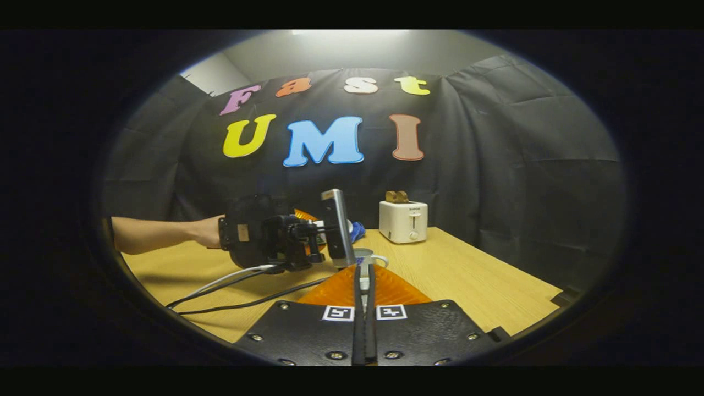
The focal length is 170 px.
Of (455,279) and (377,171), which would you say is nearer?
(455,279)

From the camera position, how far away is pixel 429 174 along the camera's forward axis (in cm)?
73.7

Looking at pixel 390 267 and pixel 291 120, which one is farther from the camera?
pixel 291 120

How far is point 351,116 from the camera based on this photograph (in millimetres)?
686

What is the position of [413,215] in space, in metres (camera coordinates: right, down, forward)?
(0.204, 0.015, 0.533)

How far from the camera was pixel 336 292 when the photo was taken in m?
0.09

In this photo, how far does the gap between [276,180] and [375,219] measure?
0.51m

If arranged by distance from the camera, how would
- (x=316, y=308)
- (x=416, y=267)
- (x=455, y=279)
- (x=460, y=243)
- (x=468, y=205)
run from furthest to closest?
(x=468, y=205)
(x=460, y=243)
(x=416, y=267)
(x=455, y=279)
(x=316, y=308)

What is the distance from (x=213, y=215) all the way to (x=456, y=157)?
1375 mm

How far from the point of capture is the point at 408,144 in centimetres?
71.4

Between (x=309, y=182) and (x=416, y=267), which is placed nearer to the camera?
(x=416, y=267)

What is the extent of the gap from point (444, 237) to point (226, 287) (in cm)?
73.3

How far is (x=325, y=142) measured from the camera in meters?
0.70

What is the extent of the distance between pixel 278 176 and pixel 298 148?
6.96 inches

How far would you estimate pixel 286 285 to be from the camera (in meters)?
0.28

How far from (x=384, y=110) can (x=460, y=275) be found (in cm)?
85.5

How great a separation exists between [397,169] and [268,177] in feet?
2.00

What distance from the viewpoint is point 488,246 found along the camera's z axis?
1.744 feet

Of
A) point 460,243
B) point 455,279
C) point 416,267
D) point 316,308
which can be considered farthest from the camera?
point 460,243

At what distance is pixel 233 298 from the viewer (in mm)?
192

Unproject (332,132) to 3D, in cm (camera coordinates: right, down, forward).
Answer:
(-9.3, -41.9, 69.3)

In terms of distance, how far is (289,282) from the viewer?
0.981 ft

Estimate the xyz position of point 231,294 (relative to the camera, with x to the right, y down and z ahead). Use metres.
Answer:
(-0.233, 0.181, 0.204)
